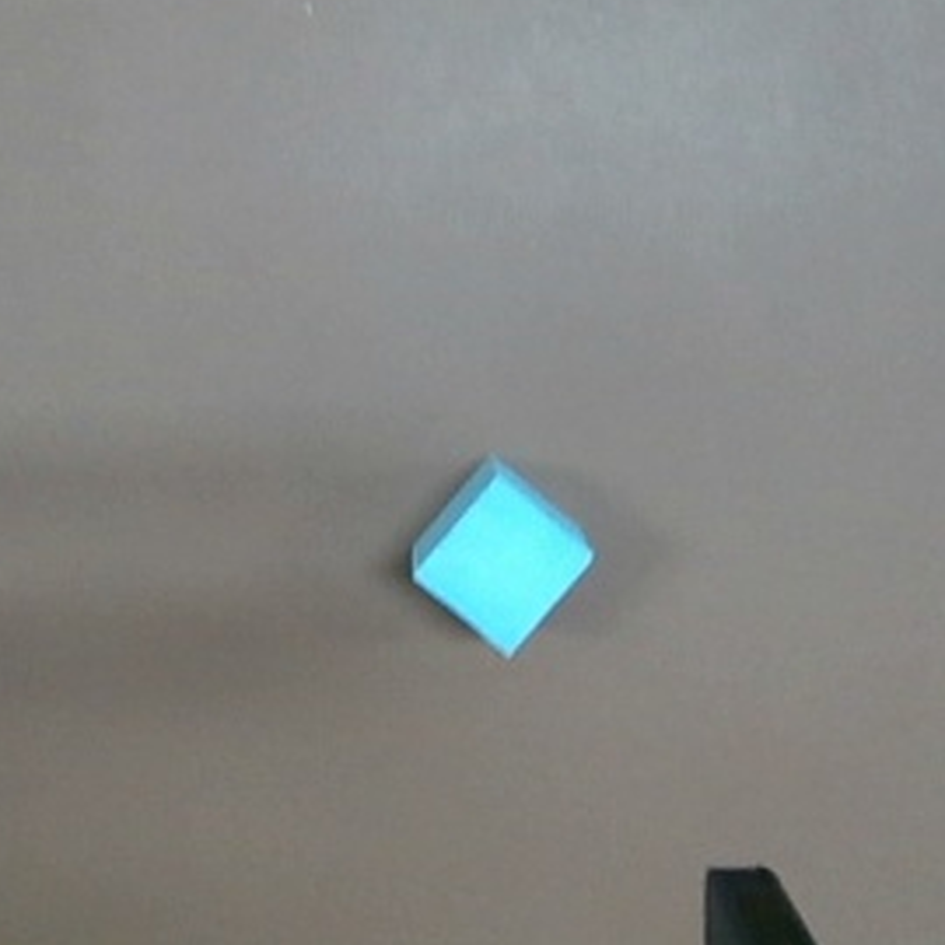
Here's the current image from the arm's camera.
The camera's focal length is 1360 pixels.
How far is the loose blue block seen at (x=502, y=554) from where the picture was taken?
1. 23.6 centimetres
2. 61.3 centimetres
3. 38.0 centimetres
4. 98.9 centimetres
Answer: 2
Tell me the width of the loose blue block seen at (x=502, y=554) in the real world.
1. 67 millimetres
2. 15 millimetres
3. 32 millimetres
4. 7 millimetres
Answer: 1
